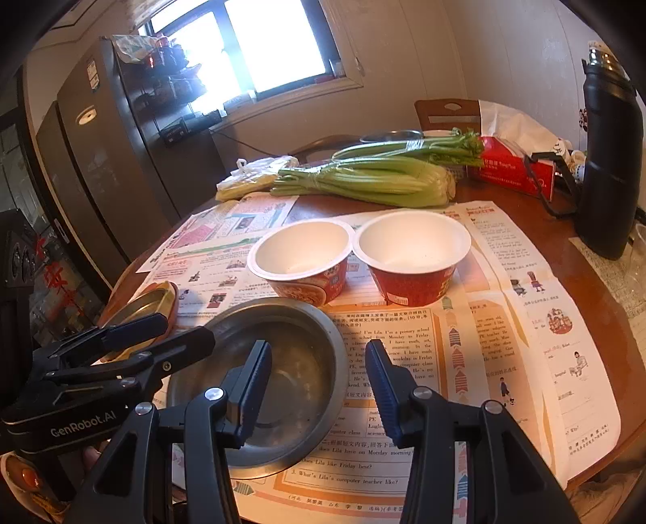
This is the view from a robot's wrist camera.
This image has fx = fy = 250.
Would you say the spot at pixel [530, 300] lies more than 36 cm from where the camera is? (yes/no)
no
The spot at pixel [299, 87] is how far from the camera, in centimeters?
107 cm
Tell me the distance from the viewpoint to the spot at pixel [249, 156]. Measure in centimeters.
132 cm
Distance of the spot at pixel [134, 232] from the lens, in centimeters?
94 cm
